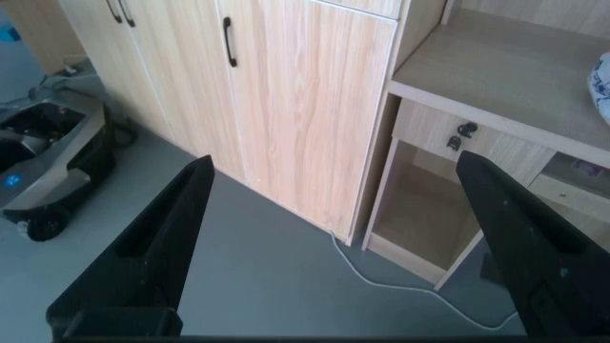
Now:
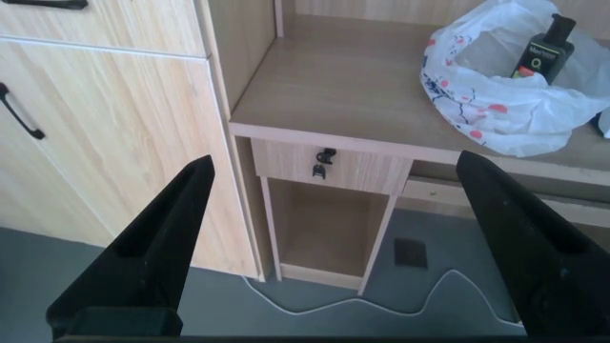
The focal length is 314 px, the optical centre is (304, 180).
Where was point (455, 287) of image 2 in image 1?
hidden
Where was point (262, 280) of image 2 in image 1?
[348, 244]
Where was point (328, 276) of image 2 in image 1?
[412, 260]
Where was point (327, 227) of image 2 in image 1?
[423, 216]
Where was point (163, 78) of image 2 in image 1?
[353, 32]
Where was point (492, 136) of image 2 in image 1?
out of view
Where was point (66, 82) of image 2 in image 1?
[274, 23]
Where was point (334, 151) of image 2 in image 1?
[475, 127]
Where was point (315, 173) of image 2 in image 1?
[449, 144]
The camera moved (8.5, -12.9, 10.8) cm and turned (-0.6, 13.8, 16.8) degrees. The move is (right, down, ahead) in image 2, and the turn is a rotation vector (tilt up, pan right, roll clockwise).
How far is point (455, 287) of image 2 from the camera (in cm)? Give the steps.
In image 1: hidden, so can't triangulate
Depth by eye ≈ 105.6 cm
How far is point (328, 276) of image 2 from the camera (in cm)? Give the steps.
In image 1: (412, 260)
Lens distortion: small
With the camera's turn undone = (412, 260) rotated by (0.6, -13.8, -16.8) degrees = (350, 230)
Disparity in y = 230 - 276 = -46 px
Pixels from centre = 230 - 180 = 50 px
Depth = (focal length * move down - pixels from centre * move ahead) / disparity = (314 * (-12.9) - 50 * 10.8) / (-46) = (-4050.6 - 540) / (-46) = -4590.6 / (-46) = 99.8 cm
